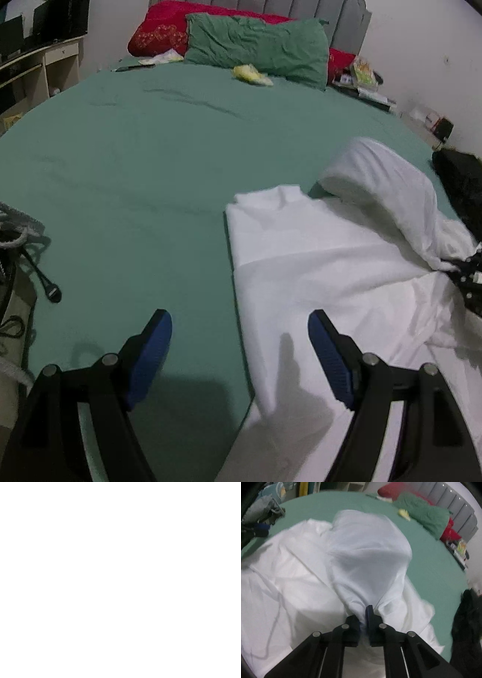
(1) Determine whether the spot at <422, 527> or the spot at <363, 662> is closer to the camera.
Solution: spot at <363, 662>
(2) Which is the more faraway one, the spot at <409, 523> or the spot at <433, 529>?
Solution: spot at <433, 529>
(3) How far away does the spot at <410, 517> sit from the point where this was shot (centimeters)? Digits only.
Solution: 43
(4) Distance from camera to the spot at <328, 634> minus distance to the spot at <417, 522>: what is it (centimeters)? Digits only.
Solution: -34
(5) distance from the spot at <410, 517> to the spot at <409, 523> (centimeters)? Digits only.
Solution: 21
